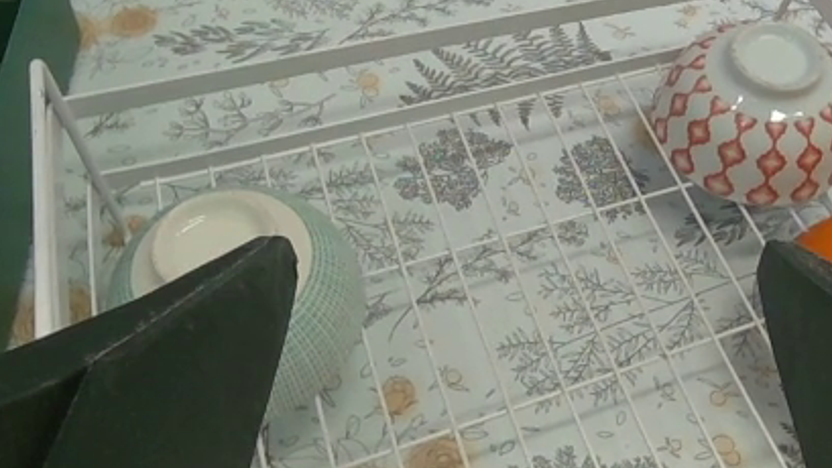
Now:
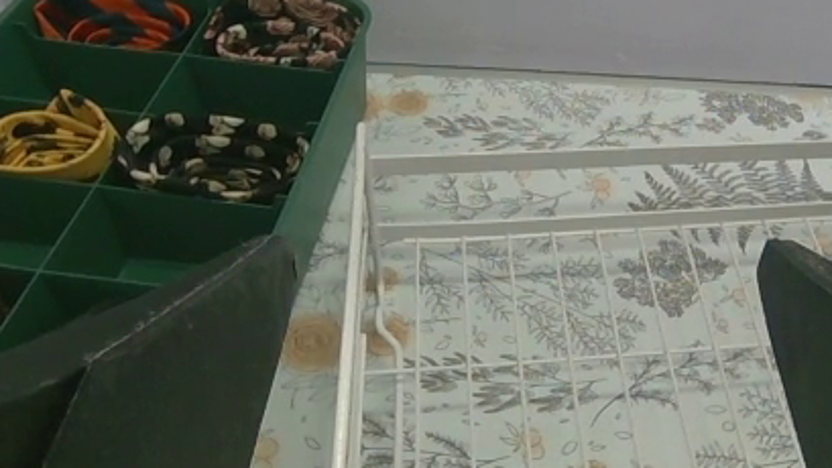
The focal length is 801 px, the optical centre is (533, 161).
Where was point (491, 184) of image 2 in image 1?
[244, 100]
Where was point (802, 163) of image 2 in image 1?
[577, 26]
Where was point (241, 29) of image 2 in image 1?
out of view
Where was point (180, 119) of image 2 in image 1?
out of view
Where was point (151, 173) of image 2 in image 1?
out of view
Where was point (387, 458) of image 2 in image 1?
hidden
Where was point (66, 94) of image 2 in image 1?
out of view
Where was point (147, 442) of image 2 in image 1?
on the gripper
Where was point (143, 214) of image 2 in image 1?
out of view
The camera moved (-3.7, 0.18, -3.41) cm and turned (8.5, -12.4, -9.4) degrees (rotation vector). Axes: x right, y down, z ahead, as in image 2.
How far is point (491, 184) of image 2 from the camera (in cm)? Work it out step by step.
Same point in image 1: (244, 100)
Lens distortion: small
With the camera's turn undone = (244, 100) rotated by (-8.5, 12.4, 9.4) degrees = (432, 189)
Disparity in x = 432 - 491 = -59 px
Pixels from centre = 432 - 533 = -101 px
Depth = (focal length × move right - pixels from centre × move ahead) / disparity = (801 × (-3.7) - (-101) × (-3.41)) / (-59) = (-2963.7 - 344.41) / (-59) = -3308.11 / (-59) = 56.1 cm
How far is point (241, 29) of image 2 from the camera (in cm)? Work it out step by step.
Same point in image 1: out of view, so can't triangulate
Depth ≈ 54.8 cm
